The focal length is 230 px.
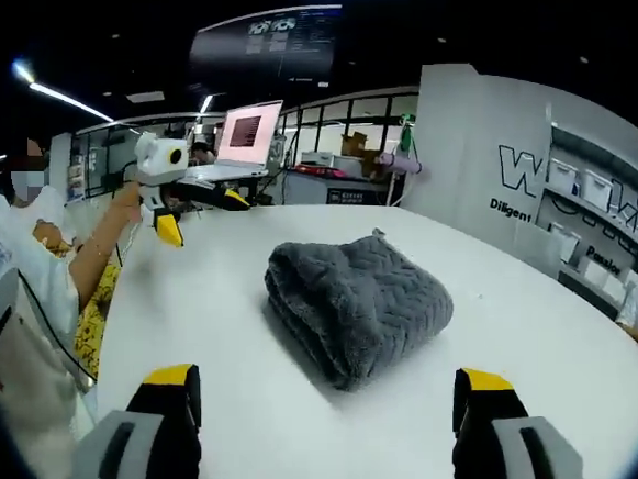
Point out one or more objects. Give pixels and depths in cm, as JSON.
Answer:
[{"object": "towel", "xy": [355, 307], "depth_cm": 19.3}, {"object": "screen", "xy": [250, 131], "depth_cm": 72.2}]

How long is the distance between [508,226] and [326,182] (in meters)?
2.125

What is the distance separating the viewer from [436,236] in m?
0.772

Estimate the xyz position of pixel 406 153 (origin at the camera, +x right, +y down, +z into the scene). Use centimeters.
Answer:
(97.3, -98.8, 234.7)

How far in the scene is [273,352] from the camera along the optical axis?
0.217m

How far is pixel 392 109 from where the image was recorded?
3.485 m

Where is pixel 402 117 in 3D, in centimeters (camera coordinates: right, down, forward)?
(138.2, -211.6, 336.0)

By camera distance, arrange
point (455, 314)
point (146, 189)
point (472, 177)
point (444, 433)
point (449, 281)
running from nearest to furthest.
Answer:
point (444, 433)
point (146, 189)
point (455, 314)
point (449, 281)
point (472, 177)

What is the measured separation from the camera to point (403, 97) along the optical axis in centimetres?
324.3

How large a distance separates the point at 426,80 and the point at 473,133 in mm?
984

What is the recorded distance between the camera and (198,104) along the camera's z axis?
4.744 meters

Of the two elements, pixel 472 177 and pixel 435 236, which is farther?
pixel 472 177

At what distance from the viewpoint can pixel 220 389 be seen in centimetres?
16.1

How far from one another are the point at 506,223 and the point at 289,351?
2.812 metres

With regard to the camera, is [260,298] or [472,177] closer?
[260,298]

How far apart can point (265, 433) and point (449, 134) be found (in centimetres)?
309.2

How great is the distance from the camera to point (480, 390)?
62mm

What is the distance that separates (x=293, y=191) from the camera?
2.767 meters
